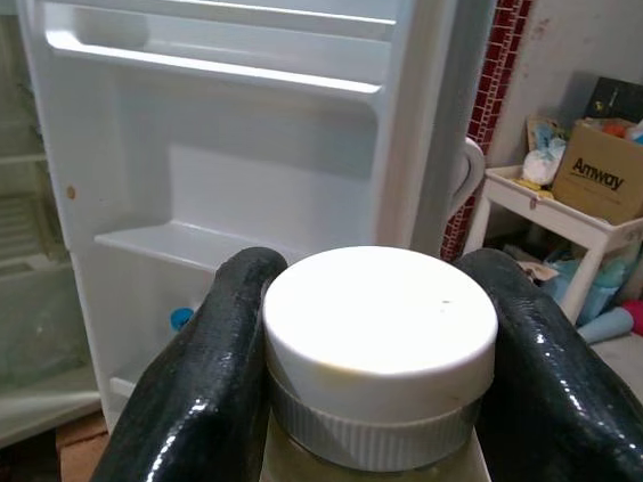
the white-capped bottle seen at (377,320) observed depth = 2.6 in.
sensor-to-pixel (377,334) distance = 2.5 in.
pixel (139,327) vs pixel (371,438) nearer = Pixel (371,438).
